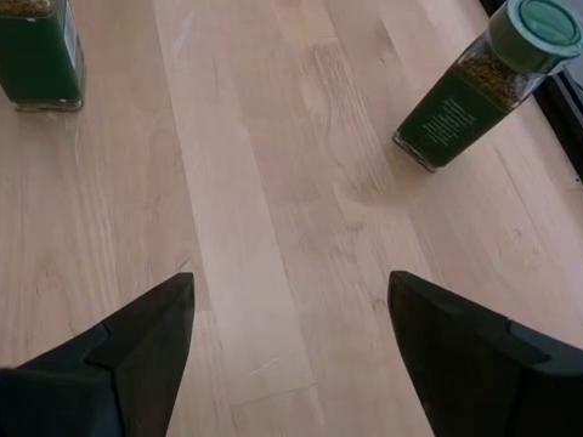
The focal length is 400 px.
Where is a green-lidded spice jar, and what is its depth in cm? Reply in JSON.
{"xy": [532, 40], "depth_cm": 18.5}
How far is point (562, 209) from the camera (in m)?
0.287
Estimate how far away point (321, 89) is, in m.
0.291
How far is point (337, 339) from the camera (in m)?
0.222
